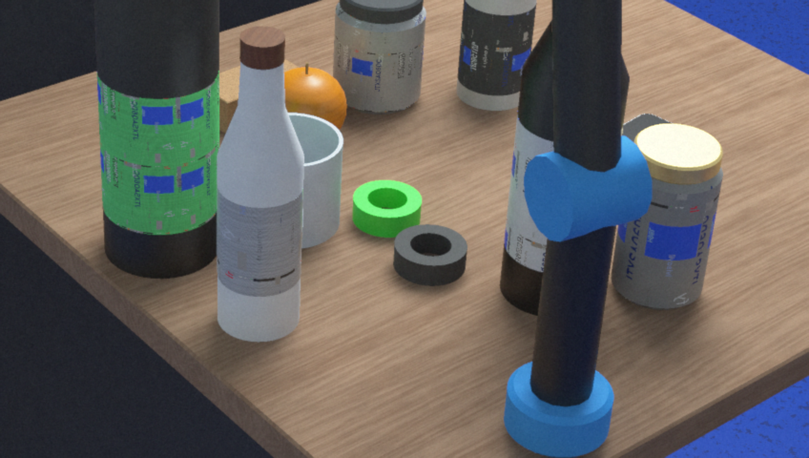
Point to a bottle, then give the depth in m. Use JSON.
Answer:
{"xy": [259, 199], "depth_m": 1.235}

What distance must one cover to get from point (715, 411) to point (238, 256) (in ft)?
1.162

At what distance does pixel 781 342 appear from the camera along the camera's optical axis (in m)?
1.338

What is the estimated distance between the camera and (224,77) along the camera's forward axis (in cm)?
155.7

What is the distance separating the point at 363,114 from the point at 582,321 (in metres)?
0.471

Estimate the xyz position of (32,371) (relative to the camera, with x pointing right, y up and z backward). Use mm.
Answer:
(-411, -158, -2001)

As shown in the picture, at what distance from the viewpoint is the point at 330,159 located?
1.376 metres

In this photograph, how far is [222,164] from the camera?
4.056 ft

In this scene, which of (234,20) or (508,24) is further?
(234,20)

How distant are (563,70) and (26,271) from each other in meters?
0.985

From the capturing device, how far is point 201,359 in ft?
4.206

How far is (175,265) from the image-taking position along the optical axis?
1356 millimetres

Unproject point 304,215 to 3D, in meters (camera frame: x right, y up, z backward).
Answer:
(-0.076, 0.011, -1.388)

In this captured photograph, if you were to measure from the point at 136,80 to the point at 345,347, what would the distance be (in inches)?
9.49

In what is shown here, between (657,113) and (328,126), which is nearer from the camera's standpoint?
(328,126)

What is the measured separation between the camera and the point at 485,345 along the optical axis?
1.314 metres

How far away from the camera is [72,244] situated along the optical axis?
1.391 m

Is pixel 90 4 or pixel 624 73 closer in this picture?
pixel 624 73
